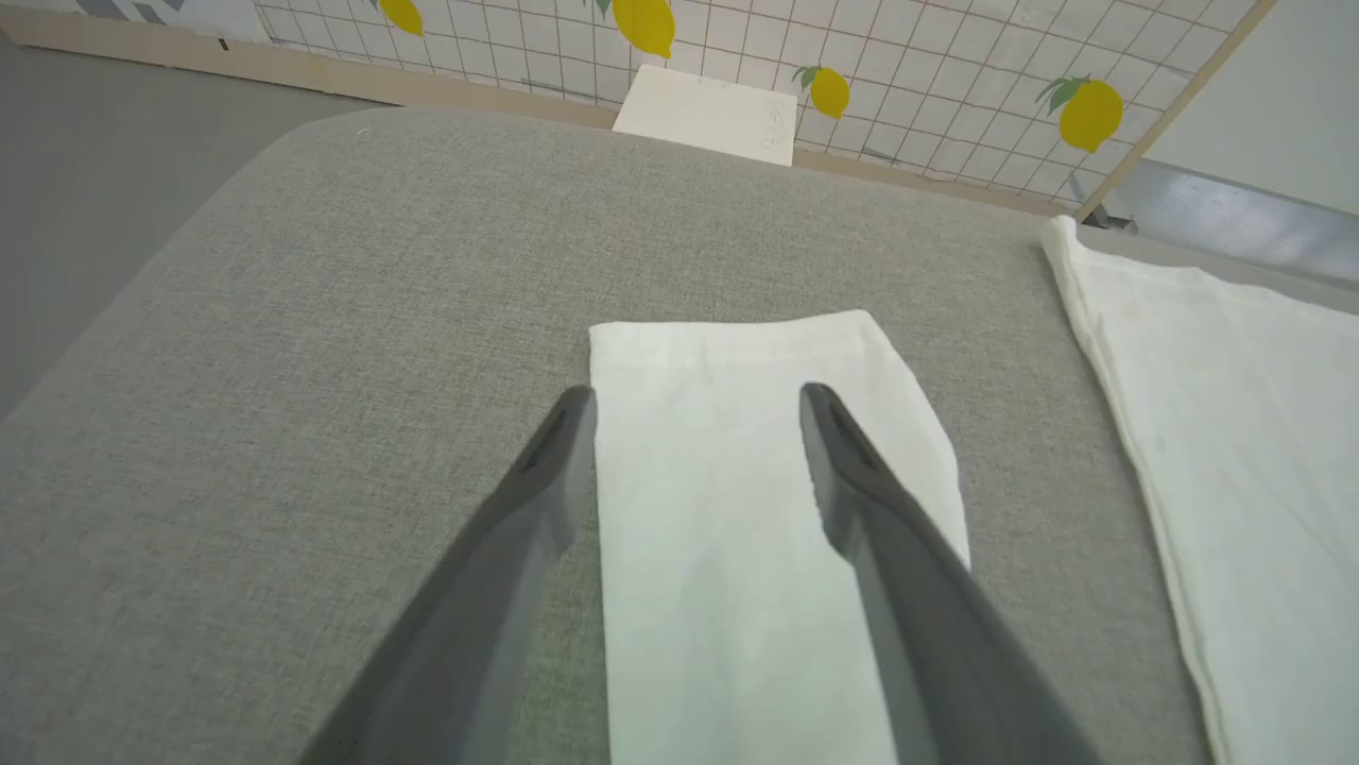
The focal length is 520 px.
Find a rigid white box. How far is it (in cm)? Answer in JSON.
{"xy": [708, 112], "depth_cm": 67.9}
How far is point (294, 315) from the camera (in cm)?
19.9
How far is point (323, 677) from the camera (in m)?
0.132
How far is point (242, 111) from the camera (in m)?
0.827
